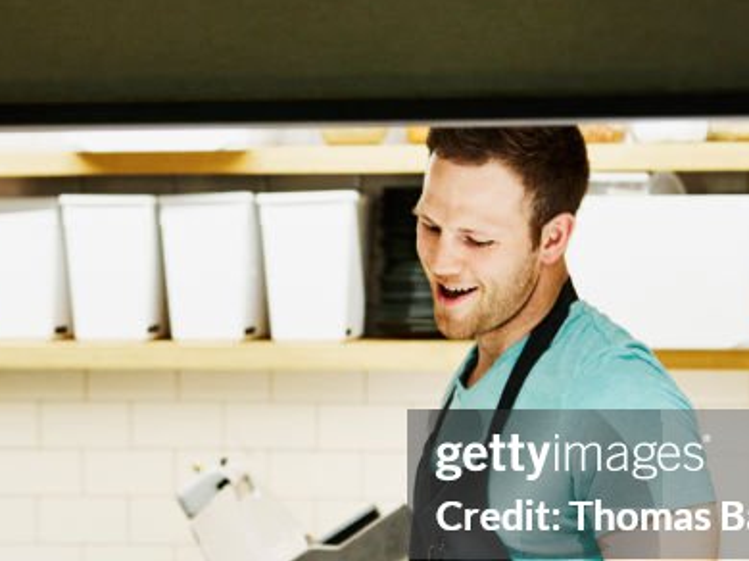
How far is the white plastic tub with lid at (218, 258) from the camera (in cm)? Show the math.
Edges: (206, 193), (218, 343)
Physical span ~ 30.3 cm
Span in the image = sqrt((218 - 206)**2 + (343 - 193)**2) = 150 px
Focal length ~ 1610 px
Depth = focal length * physical span / span in the image = 1610 * 30.3 / 150 = 325.2 cm
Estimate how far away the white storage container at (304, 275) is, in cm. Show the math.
Edges: (310, 190), (310, 342)
Physical span ~ 30.5 cm
Span in the image = 342 - 190 = 152 px
Depth = focal length * physical span / span in the image = 1610 * 30.5 / 152 = 323.1 cm
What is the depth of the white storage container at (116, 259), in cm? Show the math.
Edges: (107, 194), (116, 341)
Physical span ~ 30.2 cm
Span in the image = sqrt((116 - 107)**2 + (341 - 194)**2) = 147 px
Depth = focal length * physical span / span in the image = 1610 * 30.2 / 147 = 330.8 cm
